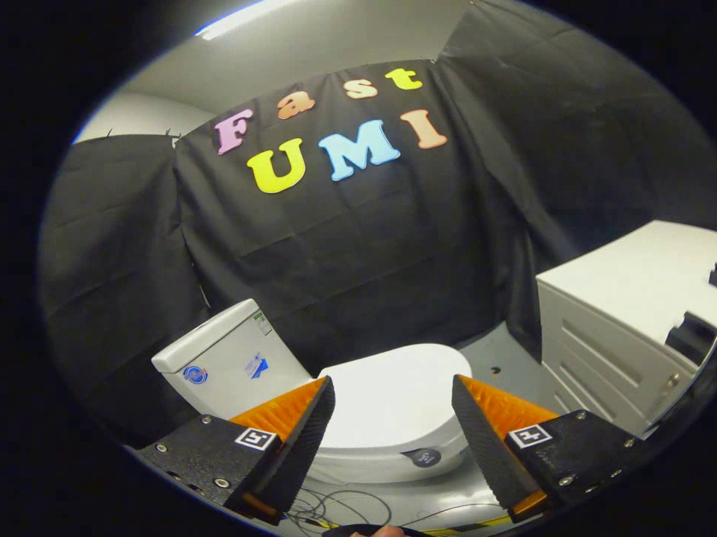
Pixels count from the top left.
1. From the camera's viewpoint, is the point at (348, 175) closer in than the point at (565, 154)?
No
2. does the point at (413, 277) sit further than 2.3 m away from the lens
No
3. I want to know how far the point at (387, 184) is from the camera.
1.160 m
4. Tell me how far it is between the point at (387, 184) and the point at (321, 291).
0.716 m
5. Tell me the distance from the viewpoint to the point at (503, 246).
1.100 m
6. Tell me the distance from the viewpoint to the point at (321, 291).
1.247 m
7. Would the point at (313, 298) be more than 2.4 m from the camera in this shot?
No
